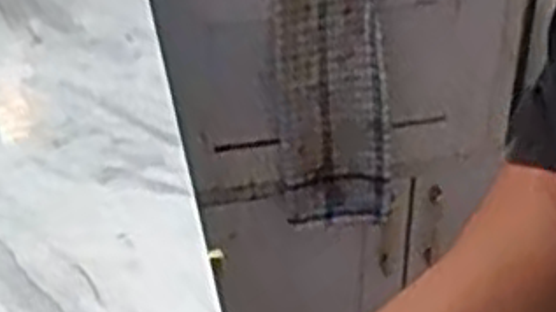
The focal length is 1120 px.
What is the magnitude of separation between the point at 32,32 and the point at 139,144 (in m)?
0.246

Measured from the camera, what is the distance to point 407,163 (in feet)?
4.707

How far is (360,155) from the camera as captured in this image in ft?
4.587

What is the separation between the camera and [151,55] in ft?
3.461

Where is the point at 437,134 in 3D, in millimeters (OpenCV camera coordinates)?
(205, -28, 1425)

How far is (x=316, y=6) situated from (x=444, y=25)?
174 mm

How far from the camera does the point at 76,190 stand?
906 mm

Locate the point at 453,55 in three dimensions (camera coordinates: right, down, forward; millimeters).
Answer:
(215, -124, 1364)

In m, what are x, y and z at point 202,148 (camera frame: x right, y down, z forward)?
(-0.089, -0.009, 1.344)

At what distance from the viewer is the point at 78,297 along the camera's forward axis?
31.93 inches

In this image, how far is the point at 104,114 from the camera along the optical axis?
0.974 m

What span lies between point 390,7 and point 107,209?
52.8cm

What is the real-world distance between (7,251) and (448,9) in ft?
2.186

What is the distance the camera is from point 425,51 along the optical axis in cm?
134.4

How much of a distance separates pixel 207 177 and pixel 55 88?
377 millimetres

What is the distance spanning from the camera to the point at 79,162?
93.2 cm

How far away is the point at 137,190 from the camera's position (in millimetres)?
896

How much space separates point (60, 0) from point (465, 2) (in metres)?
0.471
